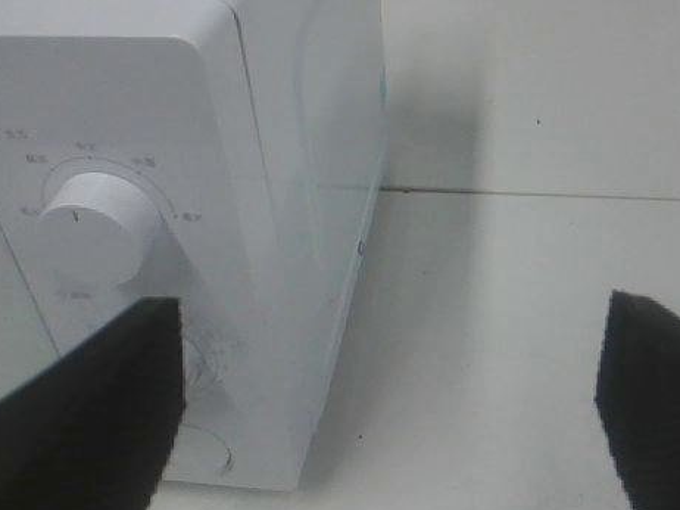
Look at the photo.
* **jaw tips to the white round timer knob at [100, 224] forward along the tool axis:** 12.0 cm
* **the white round timer knob at [100, 224] left or right of hand:** Left
